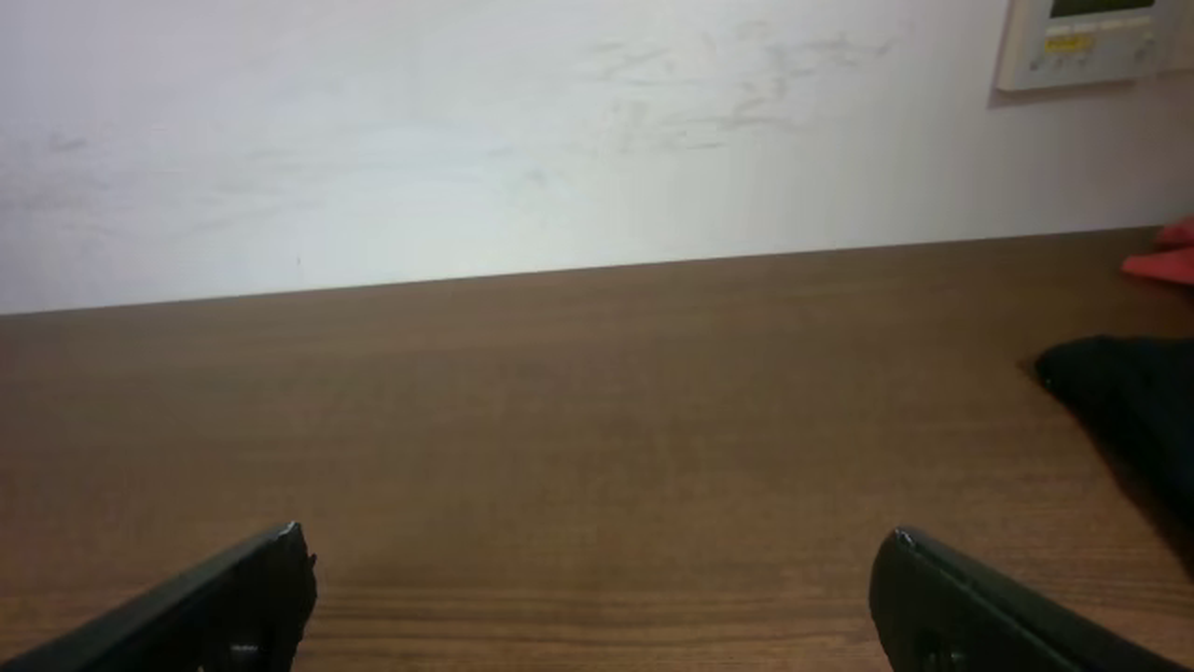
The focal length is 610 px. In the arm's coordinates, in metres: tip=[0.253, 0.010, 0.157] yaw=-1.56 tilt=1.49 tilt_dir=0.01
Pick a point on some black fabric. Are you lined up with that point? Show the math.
Black fabric: at (1122, 379)
Where the gripper would land if lowered vertically: below the picture
Offset right in the picture: about 0.294 m
Offset up in the picture: about 0.226 m
Picture right, in the arm's axes = (cos(yaw), sin(yaw)) = (cos(-1.56), sin(-1.56)) = (0.011, -1.000)
Picture up, in the arm's axes = (-sin(yaw), cos(yaw)) = (1.000, 0.011)
Move = offset right * picture right + offset up * picture up = 0.294 * (0.011, -1.000) + 0.226 * (1.000, 0.011) = (0.229, -0.292) m
Goal = tip + move = (0.253, 0.010) + (0.229, -0.292) = (0.482, -0.282) m
Length of the move = sqrt(0.229^2 + (-0.292)^2) = 0.371 m
Lined up (within 0.02 m)? 0.371 >= 0.02, so no
